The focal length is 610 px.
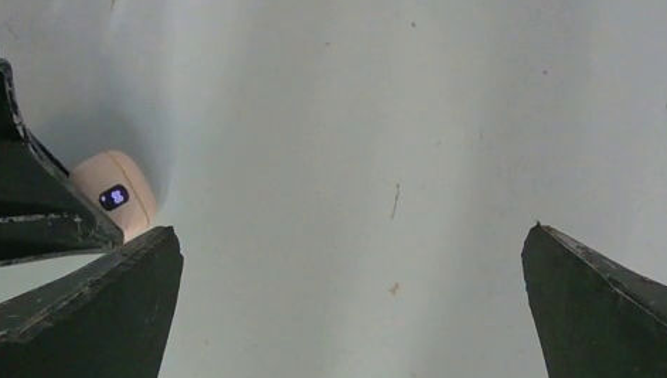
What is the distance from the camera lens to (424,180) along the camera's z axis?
0.431 meters

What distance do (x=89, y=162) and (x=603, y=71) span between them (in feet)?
1.266

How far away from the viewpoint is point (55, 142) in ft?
1.310

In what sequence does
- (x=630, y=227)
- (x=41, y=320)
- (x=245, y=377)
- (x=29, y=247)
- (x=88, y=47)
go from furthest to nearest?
(x=630, y=227) > (x=88, y=47) > (x=245, y=377) > (x=29, y=247) > (x=41, y=320)

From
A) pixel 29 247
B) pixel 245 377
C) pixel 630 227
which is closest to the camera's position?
pixel 29 247

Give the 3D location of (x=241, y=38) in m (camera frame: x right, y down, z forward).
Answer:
(-0.065, -0.107, 0.433)

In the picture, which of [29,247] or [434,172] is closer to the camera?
[29,247]

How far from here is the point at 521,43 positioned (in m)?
0.466

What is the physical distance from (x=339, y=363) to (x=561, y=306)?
29.1 centimetres

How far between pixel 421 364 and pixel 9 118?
0.930ft

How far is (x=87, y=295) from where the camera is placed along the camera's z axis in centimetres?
10.1

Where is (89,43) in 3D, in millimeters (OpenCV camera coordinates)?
(-166, -99, 416)

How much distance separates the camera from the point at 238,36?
43.3cm

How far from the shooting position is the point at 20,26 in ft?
1.349

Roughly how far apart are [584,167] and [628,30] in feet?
0.421

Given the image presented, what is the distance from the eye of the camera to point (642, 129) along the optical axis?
466 millimetres

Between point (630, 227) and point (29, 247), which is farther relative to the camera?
point (630, 227)

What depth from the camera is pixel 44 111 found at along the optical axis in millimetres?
402

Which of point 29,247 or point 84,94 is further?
point 84,94

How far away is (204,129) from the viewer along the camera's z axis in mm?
415

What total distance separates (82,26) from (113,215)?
138 millimetres

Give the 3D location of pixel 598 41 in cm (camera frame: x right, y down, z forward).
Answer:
(21.3, -11.8, 47.7)

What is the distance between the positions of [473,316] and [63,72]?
0.322 m
